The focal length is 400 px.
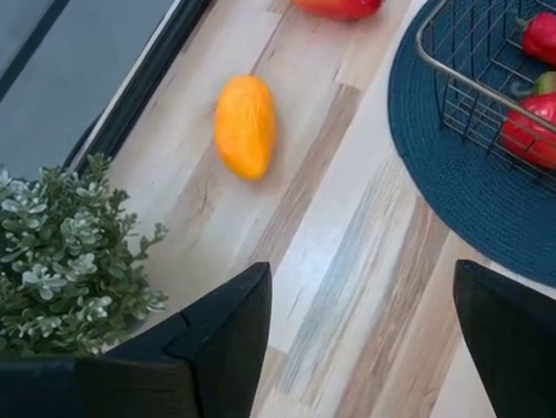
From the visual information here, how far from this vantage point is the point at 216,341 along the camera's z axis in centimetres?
6.9

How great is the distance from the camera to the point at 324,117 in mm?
417

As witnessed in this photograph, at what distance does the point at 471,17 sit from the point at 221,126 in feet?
0.949

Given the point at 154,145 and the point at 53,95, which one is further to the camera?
the point at 53,95

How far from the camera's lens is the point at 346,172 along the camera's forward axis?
39.4 cm

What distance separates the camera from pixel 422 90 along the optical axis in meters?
0.396

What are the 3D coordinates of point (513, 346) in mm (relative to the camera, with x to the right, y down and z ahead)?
(46, 27, 72)

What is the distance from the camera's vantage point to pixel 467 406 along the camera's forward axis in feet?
1.025

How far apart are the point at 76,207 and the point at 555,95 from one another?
38.0cm

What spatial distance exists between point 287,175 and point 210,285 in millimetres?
134

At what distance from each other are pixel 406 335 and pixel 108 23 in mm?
1825

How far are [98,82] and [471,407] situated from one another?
67.56 inches

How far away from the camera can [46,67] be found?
5.722 ft

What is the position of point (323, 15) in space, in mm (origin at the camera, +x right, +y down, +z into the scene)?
(51, -214, 436)

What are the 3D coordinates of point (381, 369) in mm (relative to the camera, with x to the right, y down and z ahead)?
(90, 140, 338)

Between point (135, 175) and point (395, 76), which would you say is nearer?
point (395, 76)

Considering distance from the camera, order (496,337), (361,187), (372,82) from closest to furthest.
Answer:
(496,337), (361,187), (372,82)

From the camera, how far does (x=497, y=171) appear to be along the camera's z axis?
35.4cm

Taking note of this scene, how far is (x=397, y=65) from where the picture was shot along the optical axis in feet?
1.348

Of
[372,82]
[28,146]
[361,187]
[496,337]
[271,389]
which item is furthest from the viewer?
[28,146]

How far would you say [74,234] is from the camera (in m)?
0.251

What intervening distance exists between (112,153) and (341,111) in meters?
0.258

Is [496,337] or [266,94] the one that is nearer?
[496,337]
